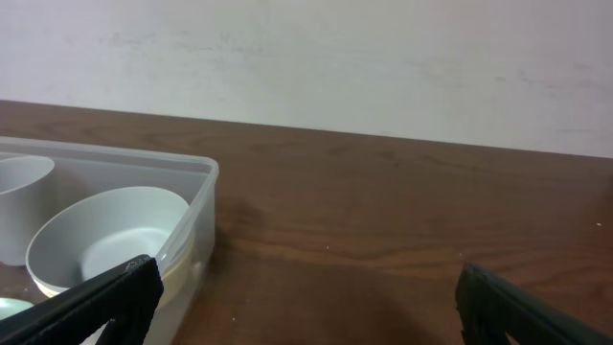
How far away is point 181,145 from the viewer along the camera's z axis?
1.721 feet

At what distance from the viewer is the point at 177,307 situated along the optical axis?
263 mm

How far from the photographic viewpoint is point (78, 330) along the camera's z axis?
0.064 m

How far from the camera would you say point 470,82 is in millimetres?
537

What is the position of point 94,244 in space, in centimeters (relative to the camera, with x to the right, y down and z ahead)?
(-19.4, 6.8, 28.6)

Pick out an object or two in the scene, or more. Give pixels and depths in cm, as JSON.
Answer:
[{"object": "bowls", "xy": [109, 239], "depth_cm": 29.5}]

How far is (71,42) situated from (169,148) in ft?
0.946

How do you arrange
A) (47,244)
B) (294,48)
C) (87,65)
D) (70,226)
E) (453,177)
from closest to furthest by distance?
(47,244), (70,226), (453,177), (294,48), (87,65)

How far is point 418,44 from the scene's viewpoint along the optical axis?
51.2 cm

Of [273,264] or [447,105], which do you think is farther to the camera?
[447,105]

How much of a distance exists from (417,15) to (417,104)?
148mm

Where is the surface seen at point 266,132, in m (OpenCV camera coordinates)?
(-0.070, -0.072, 0.588)

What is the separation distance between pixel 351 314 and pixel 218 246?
15.3cm

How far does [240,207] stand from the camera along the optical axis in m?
0.393

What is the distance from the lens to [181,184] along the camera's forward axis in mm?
299

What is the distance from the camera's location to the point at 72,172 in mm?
305

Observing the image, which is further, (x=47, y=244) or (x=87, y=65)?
(x=87, y=65)

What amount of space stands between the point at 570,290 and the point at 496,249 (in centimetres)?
7.1
